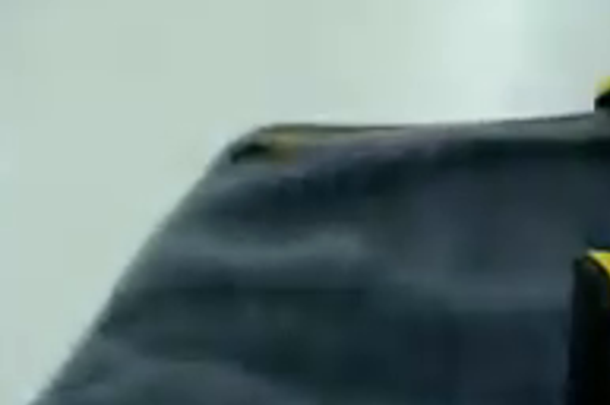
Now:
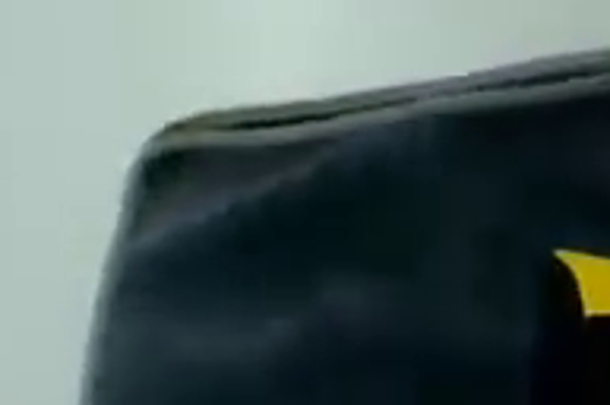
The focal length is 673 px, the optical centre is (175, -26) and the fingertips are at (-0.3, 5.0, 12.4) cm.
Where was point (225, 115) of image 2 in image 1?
[308, 126]
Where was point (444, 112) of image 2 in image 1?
[477, 132]
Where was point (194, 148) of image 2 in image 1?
[276, 143]
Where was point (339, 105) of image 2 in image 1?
[403, 126]
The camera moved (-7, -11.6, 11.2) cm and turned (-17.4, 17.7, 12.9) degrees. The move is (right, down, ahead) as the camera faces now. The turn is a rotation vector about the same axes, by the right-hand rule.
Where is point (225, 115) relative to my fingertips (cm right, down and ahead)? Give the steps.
Same point in image 1: (308, 126)
Lens distortion: small
Without the rotation = (308, 126) rotated by (17.4, -17.7, -12.9) degrees = (104, -91)
Shift in y = -91 - 115 = -206 px
Pixels from centre = -91 - (-26) = -65 px
Depth = (focal length * move down - pixels from centre * move ahead) / shift = (673 * (-11.6) - (-65) * 11.2) / (-206) = (-7806.8 - (-728)) / (-206) = -7078.8 / (-206) = 34.4 cm
Right of the camera = (x - centre x) * depth / focal length = (225 - 175) * 34.4 / 673 = 2.6 cm
Down from the camera = (y - centre y) * depth / focal length = (115 - (-26)) * 34.4 / 673 = 7.2 cm
Offset = (right, down, depth) - fingertips = (2.6, 7.2, 34.4) - (-0.3, 5.0, 12.4) = (2.9, 2.2, 22.0) cm
Would the fingertips close on that exact spot? no
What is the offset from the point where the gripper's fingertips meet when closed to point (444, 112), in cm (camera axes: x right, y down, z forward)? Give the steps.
Same point in image 1: (477, 132)
Lens distortion: noticeable, but triangulation still works here
Without the rotation = (477, 132) rotated by (17.4, -17.7, -12.9) degrees = (252, -122)
Shift in y = -122 - 112 = -234 px
Pixels from centre = -122 - (-26) = -96 px
Depth = (focal length * move down - pixels from centre * move ahead) / shift = (673 * (-11.6) - (-96) * 11.2) / (-234) = (-7806.8 - (-1075.2)) / (-234) = -6731.6 / (-234) = 28.8 cm
Right of the camera ~ 12.4 cm
Down from the camera ~ 6.4 cm
Offset = (right, down, depth) - fingertips = (12.4, 6.4, 28.8) - (-0.3, 5.0, 12.4) = (12.7, 1.4, 16.4) cm
Would the fingertips close on that exact spot? no
